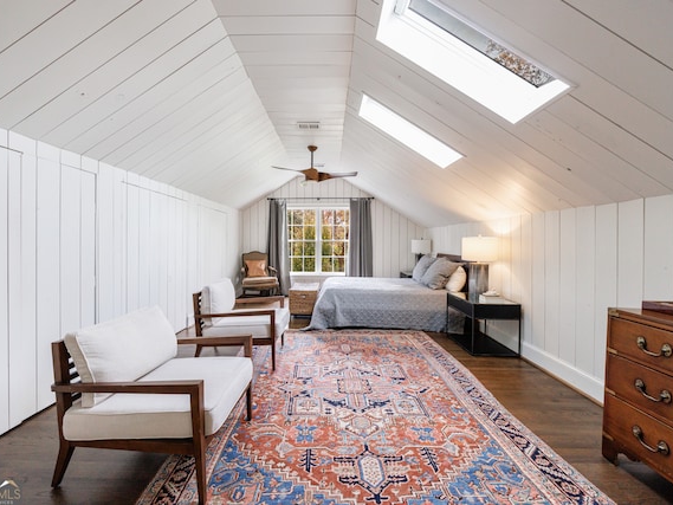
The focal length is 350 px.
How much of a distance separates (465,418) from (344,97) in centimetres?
286

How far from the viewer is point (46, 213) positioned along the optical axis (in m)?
2.34

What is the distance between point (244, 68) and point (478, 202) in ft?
9.14

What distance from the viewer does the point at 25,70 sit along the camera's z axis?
1746mm

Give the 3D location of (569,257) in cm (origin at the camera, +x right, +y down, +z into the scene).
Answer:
(192, 4, 295)

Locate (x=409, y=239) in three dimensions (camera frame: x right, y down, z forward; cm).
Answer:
(156, -28, 751)

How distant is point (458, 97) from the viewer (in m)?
2.29

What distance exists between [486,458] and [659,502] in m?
0.69

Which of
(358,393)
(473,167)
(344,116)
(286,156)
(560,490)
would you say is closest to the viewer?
(560,490)

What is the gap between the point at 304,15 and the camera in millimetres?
2093

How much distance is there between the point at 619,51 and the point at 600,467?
6.37 feet

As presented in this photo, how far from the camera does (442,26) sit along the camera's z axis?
2.10 metres

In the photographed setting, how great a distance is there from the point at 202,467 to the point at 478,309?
291 cm

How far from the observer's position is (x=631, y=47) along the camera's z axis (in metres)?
1.35

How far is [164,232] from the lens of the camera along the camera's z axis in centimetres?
414

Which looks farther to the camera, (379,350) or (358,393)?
(379,350)

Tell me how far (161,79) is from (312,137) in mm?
2444

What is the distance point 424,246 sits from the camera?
6.80 meters

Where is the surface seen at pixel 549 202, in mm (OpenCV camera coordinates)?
(1807, -422, 3028)

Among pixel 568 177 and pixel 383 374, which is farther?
pixel 383 374

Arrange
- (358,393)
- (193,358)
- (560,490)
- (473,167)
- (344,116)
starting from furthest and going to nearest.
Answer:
(344,116)
(473,167)
(358,393)
(193,358)
(560,490)

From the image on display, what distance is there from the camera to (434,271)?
5085 mm
